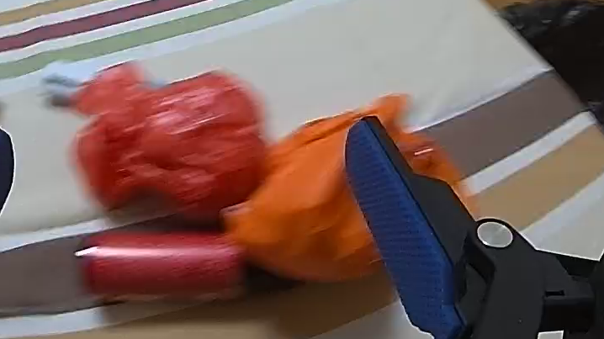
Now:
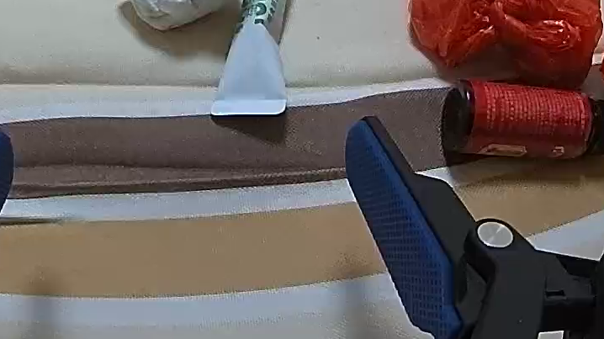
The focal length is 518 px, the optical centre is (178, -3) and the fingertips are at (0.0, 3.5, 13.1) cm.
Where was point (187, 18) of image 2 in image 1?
out of view
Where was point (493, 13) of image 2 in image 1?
[133, 162]
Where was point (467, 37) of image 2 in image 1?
[115, 184]
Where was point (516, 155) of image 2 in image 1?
[155, 301]
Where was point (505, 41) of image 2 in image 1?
[145, 189]
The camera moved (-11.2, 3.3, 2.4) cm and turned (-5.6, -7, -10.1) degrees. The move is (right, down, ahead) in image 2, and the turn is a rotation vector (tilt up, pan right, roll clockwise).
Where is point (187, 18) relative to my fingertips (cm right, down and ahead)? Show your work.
Same point in image 1: out of view, so can't triangulate
Depth ≈ 18.4 cm
Right of the camera = (x - centre x) · depth / focal length = (187 - 178) · 18.4 / 518 = 0.3 cm
Down from the camera = (y - centre y) · depth / focal length = (18 - (-3)) · 18.4 / 518 = 0.7 cm
From the fingertips = (right, down, depth) - fingertips = (0.3, 0.7, 18.4) - (0.0, 3.5, 13.1) = (0.3, -2.8, 5.3) cm
Would the fingertips close on that exact spot? no
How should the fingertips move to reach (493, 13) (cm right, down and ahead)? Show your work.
Same point in image 1: (133, 162)
Lens distortion: too large to triangulate
Depth ≈ 15.5 cm
Right of the camera ≈ 10.9 cm
Down from the camera ≈ 0.6 cm
From the fingertips = (right, down, depth) - fingertips = (10.9, 0.6, 15.5) - (0.0, 3.5, 13.1) = (10.9, -2.9, 2.4) cm
Would the fingertips close on that exact spot? no
